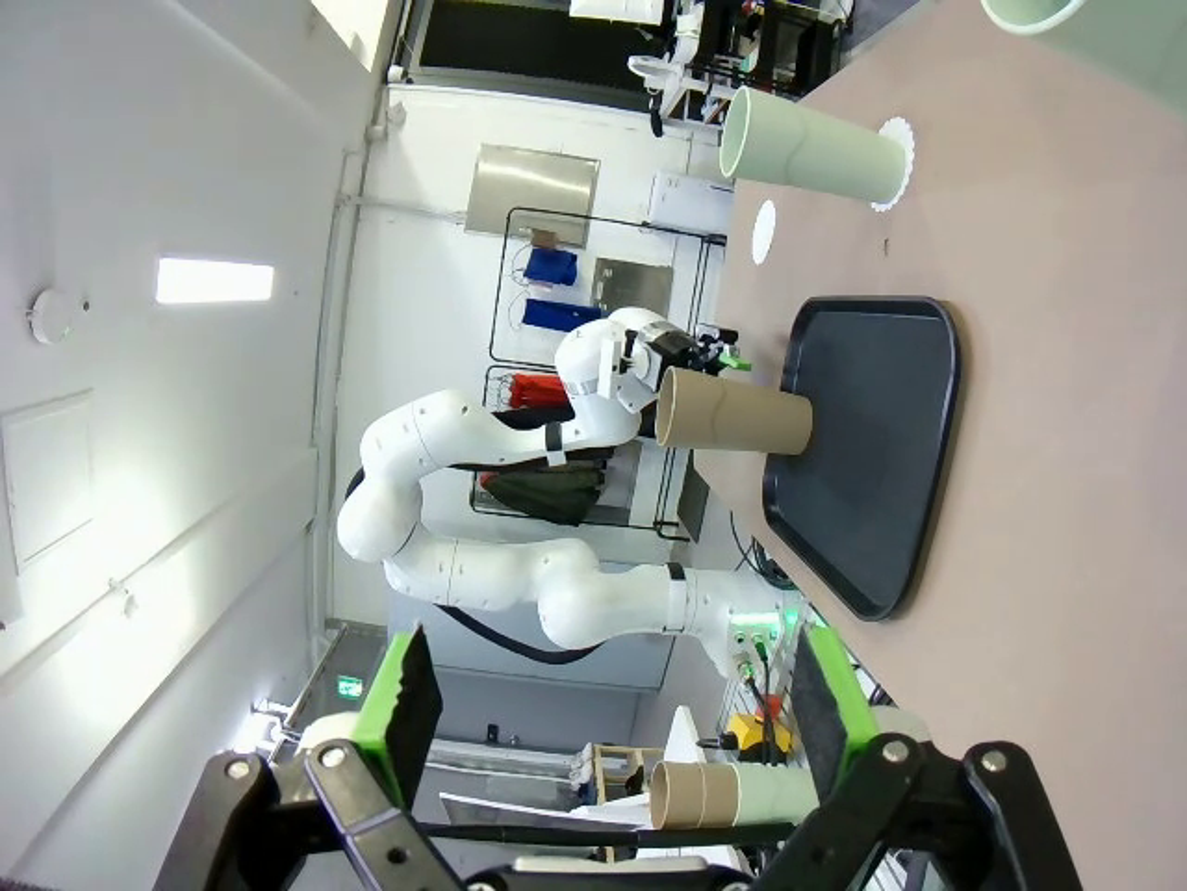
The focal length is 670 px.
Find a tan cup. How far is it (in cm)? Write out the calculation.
Location: (733, 416)
Edge pixels: (731, 449), (737, 374)
Span in pixels = sqrt((737 - 731)**2 + (449 - 374)**2) = 75 px
Real span ~ 8.0 cm
Distance = focal length * real span / span in pixels = 670 * 8.0 / 75 = 71.5 cm
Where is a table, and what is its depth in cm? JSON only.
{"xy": [1058, 372], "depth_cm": 33.2}
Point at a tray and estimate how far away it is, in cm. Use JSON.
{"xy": [883, 448], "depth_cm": 53.7}
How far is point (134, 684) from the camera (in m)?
2.297
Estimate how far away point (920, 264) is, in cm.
49.9
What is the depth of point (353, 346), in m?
4.363
